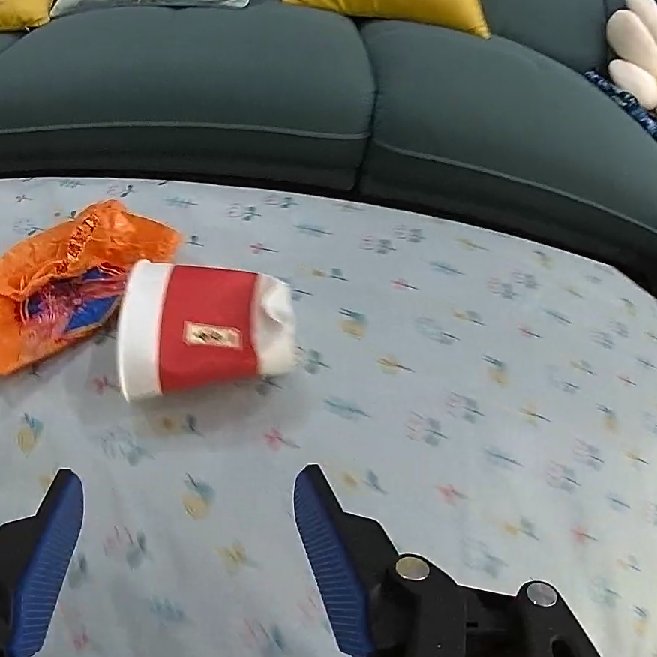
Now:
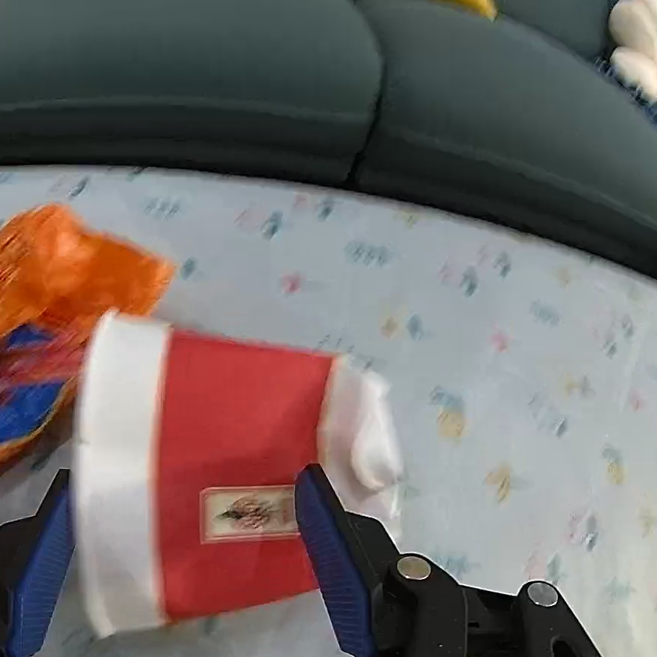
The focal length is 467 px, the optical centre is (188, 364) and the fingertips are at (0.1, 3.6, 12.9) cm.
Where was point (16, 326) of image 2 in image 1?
[89, 268]
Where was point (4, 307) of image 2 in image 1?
[82, 257]
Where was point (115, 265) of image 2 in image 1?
[148, 234]
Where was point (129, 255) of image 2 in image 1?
[158, 227]
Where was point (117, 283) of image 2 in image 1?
[149, 244]
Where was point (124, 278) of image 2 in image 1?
[154, 241]
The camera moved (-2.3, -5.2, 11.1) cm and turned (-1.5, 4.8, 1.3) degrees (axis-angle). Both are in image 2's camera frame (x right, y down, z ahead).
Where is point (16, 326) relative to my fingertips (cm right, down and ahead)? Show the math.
Same point in image 1: (89, 268)
Lens distortion: small
Without the rotation = (89, 268) rotated by (1.5, -4.8, -1.3) degrees = (44, 256)
Parallax in y = 256 - 326 = -70 px
Pixels from centre = 256 - 364 = -108 px
Depth = (focal length × move down - pixels from centre × move ahead) / parallax = (467 × (-5.2) - (-108) × 11.1) / (-70) = (-2428.4 - (-1198.8)) / (-70) = -1229.6 / (-70) = 17.6 cm
Right of the camera ≈ -6.8 cm
Down from the camera ≈ -1.5 cm
Offset = (right, down, depth) - fingertips = (-6.8, -1.5, 17.6) - (0.1, 3.6, 12.9) = (-6.9, -5.1, 4.7) cm
Would closing now pinch that exact spot? no
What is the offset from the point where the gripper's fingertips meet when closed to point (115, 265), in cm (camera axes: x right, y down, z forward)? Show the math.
Same point in image 1: (148, 234)
Lens distortion: too large to triangulate
Depth by eye ≈ 17.0 cm
Right of the camera ≈ -2.8 cm
Down from the camera ≈ -3.7 cm
Offset = (right, down, depth) - fingertips = (-2.8, -3.7, 17.0) - (0.1, 3.6, 12.9) = (-2.9, -7.3, 4.1) cm
Would closing now pinch that exact spot? no
